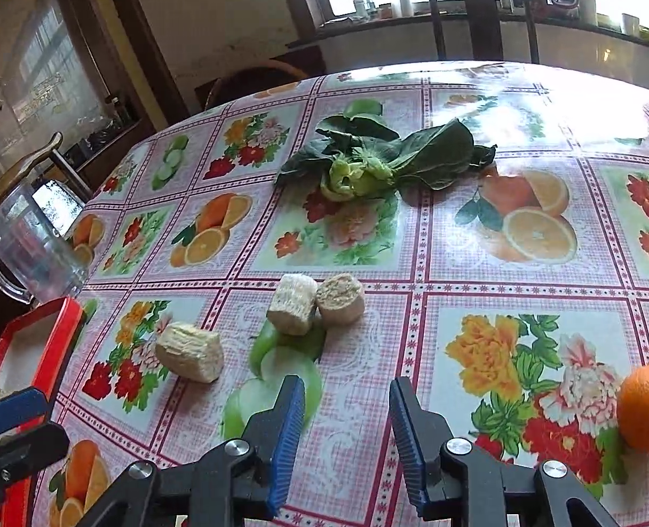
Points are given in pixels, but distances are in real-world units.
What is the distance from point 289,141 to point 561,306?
27.9cm

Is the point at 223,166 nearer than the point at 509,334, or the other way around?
the point at 509,334

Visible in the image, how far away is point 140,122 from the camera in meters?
1.325

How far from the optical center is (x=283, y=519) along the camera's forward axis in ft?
0.332

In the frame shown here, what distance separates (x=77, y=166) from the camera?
1.072m

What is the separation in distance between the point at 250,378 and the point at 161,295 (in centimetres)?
12.4

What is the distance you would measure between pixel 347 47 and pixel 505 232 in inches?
56.47

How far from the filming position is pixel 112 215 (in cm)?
37.5

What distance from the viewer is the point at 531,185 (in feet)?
0.612

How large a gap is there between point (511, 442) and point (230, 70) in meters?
1.866

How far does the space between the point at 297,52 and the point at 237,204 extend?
1423 millimetres

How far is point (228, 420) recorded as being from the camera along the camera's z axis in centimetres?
14.3

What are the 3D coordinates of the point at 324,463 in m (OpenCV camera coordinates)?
(-0.001, 0.081, 0.115)

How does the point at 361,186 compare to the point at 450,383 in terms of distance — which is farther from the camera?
the point at 361,186

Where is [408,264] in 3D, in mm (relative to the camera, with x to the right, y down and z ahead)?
(46, 0, 179)

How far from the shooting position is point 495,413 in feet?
0.356

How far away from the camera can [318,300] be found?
15.9cm

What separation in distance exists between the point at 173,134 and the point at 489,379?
46.8 cm

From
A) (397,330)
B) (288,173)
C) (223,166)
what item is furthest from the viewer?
(223,166)

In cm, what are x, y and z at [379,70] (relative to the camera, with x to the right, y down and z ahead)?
(6.0, -23.0, 33.7)

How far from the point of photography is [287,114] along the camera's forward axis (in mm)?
336

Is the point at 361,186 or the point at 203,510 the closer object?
the point at 203,510

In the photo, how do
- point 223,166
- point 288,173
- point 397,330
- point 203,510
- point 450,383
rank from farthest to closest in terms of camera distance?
point 223,166, point 288,173, point 397,330, point 450,383, point 203,510
